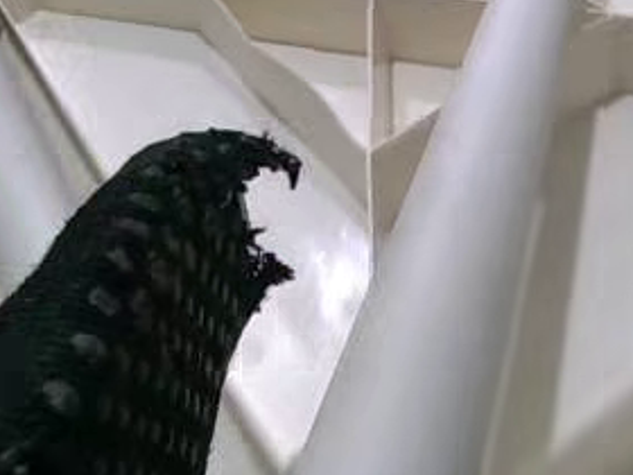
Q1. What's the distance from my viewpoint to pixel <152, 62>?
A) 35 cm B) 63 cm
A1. A

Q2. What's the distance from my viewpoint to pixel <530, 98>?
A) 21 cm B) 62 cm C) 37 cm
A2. A

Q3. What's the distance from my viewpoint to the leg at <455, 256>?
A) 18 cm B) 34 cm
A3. A

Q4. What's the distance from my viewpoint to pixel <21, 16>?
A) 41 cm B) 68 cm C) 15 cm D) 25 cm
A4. A

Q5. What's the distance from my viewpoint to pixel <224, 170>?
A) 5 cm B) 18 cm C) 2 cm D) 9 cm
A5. D

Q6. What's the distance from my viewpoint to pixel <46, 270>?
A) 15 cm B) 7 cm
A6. B

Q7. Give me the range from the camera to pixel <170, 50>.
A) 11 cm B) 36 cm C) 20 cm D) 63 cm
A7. B

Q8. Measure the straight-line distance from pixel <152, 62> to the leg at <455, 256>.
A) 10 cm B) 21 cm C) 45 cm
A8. B

